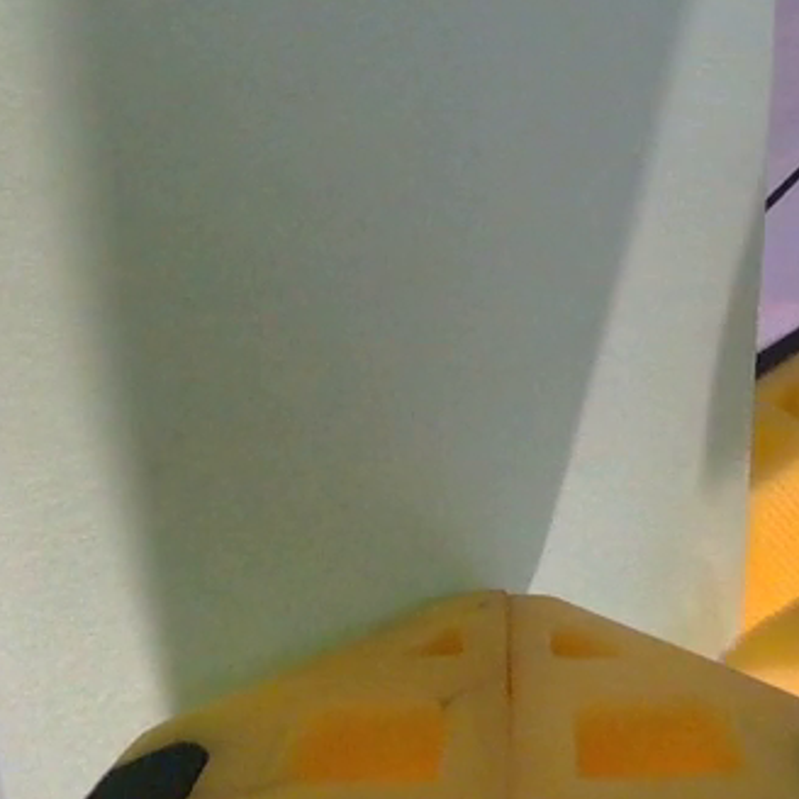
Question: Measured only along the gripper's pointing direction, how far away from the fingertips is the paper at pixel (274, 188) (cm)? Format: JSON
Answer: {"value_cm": 1.1}

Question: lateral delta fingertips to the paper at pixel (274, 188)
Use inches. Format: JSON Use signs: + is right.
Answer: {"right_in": -0.8}

